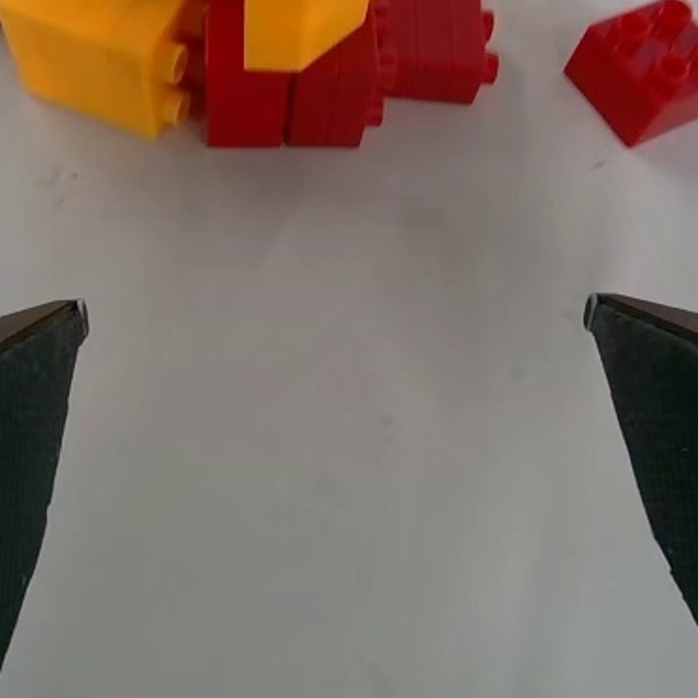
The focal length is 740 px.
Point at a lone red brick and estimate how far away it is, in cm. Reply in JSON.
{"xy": [653, 68], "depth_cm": 18.7}
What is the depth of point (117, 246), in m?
0.169
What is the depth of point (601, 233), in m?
0.185
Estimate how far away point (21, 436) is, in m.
0.078
